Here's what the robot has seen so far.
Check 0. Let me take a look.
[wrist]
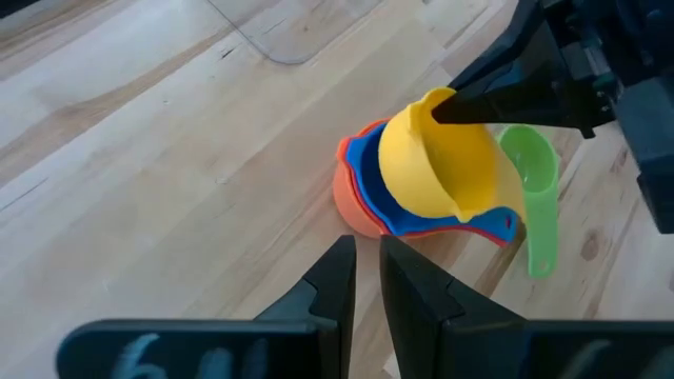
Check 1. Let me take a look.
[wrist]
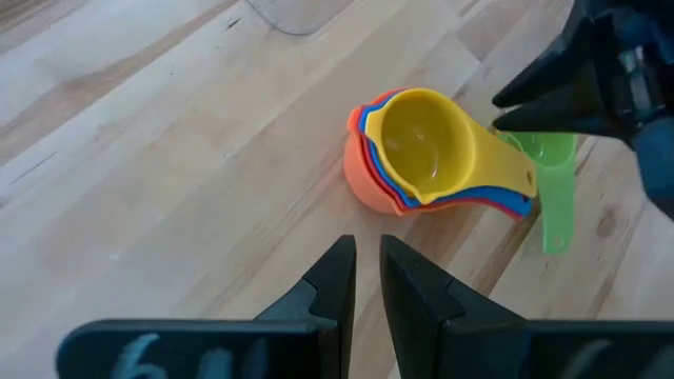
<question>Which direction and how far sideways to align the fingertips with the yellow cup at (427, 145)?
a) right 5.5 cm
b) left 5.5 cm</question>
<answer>a</answer>
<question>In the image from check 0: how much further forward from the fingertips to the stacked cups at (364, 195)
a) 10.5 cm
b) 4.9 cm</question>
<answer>a</answer>
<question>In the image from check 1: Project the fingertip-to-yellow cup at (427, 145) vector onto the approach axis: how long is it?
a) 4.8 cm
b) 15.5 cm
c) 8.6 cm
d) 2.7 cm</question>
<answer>b</answer>
